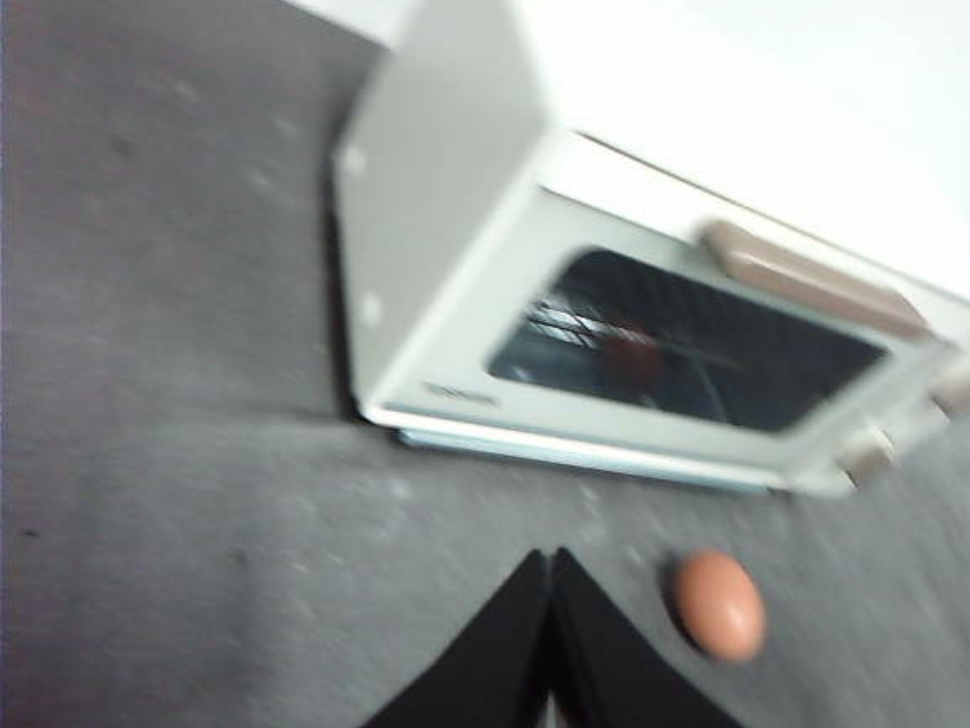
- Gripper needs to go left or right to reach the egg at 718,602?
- Easy: right.
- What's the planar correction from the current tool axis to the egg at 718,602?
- It's 8.9 centimetres right and 18.3 centimetres down in the gripper's frame.
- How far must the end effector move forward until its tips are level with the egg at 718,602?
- Something like 24.0 centimetres.
